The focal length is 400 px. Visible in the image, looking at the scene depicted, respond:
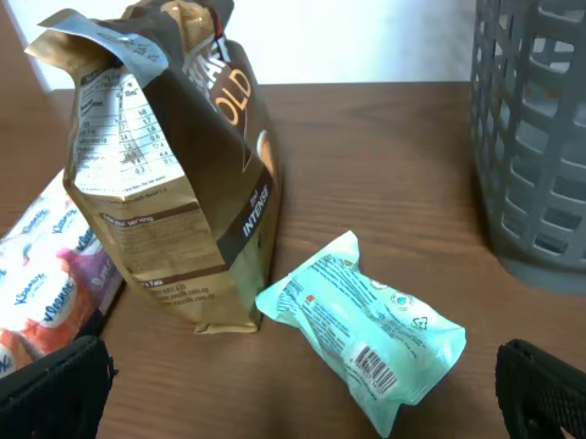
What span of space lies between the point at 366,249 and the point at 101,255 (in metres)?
0.20

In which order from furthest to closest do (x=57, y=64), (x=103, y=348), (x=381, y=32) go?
(x=381, y=32) > (x=57, y=64) > (x=103, y=348)

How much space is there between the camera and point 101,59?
17.9 cm

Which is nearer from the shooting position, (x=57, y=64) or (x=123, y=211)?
(x=57, y=64)

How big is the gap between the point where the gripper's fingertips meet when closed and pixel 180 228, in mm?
142

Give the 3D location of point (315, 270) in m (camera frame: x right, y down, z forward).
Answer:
(0.015, 0.032, 0.254)

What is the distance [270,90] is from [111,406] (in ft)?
1.56

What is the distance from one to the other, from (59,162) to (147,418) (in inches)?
14.85

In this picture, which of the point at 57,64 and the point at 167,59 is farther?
the point at 167,59

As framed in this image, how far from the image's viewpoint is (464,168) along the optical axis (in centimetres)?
39.7

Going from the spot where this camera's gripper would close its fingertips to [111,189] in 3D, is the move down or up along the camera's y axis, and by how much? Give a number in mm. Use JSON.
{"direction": "up", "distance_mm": 49}

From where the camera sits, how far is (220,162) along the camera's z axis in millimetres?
229

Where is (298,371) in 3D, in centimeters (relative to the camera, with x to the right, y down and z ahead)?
(0.4, 9.7, 25.2)

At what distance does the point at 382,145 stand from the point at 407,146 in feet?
0.09

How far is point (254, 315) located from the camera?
0.894ft

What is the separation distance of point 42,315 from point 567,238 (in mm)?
316

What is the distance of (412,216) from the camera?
13.79 inches

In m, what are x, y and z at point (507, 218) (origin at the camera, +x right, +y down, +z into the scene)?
(0.144, 0.000, 0.262)

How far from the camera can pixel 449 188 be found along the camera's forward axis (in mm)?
375

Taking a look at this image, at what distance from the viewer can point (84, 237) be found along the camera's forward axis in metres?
0.28

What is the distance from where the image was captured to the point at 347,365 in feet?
0.70

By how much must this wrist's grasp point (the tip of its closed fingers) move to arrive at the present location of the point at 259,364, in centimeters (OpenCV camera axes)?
(-2.3, 6.0, 16.3)

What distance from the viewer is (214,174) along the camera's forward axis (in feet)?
0.73

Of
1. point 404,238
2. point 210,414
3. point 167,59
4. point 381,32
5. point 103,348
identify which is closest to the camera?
point 103,348

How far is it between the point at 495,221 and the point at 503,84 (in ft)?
0.32

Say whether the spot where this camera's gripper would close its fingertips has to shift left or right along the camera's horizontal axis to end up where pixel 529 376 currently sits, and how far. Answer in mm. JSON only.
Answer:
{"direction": "right", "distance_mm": 47}
